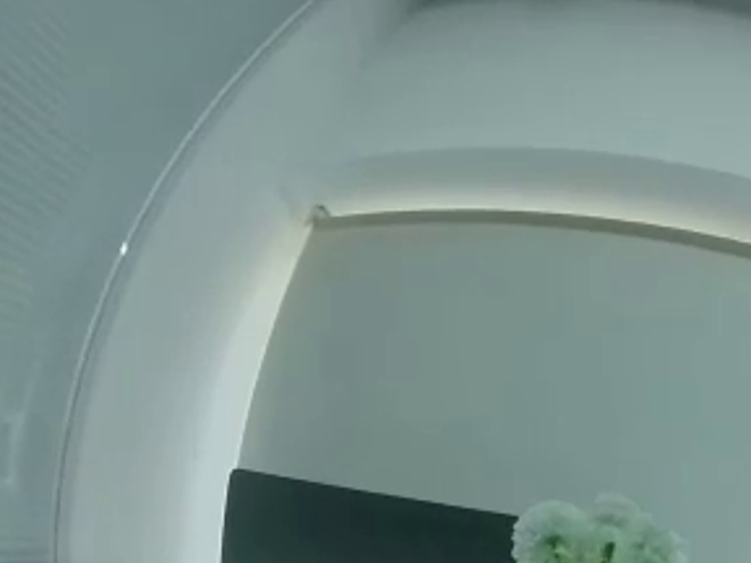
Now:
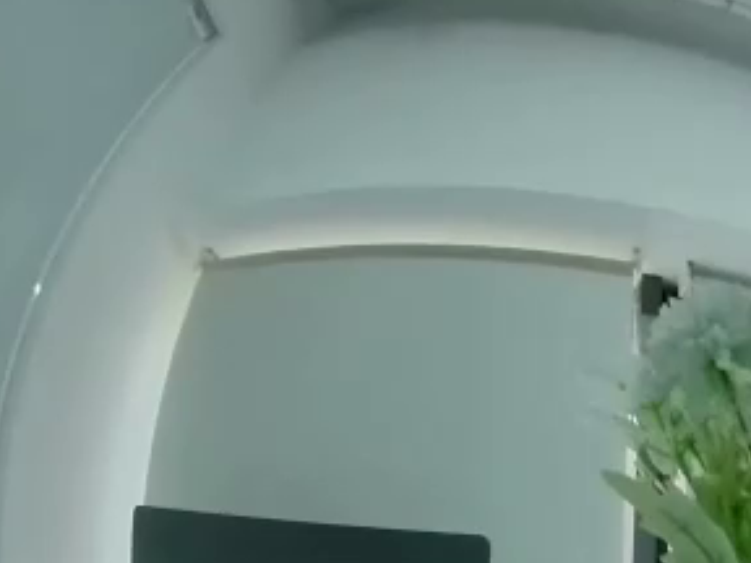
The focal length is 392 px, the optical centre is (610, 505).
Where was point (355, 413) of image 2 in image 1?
[485, 385]
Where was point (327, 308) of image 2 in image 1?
[453, 271]
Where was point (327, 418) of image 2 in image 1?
[452, 388]
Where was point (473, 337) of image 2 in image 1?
[617, 315]
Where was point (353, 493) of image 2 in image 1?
[479, 472]
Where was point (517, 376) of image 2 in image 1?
[664, 361]
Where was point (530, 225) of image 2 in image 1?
[679, 201]
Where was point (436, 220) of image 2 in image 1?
[577, 186]
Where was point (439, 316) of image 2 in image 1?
[579, 289]
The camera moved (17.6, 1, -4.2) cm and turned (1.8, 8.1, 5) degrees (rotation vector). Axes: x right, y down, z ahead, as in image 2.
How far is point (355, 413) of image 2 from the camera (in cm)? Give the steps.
In image 1: (485, 385)
Lens distortion: too large to triangulate
Depth ≈ 74.5 cm
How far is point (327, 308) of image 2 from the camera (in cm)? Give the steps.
In image 1: (453, 271)
Lens distortion: too large to triangulate
Depth ≈ 75.3 cm
